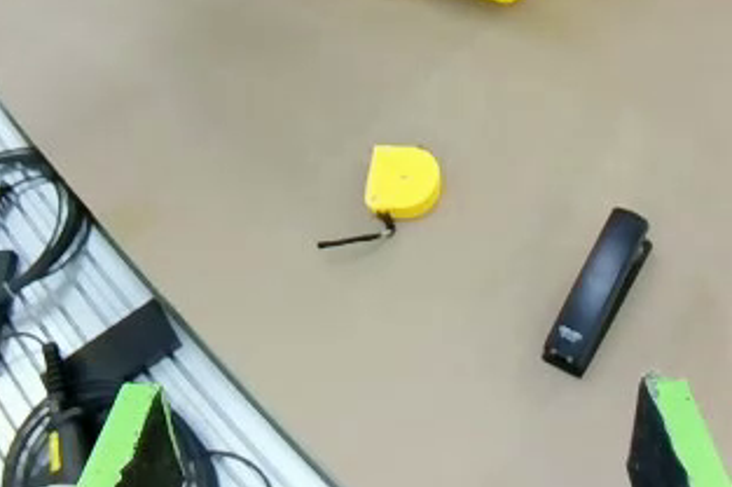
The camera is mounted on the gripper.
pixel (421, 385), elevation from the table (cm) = 0.0
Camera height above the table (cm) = 58.1
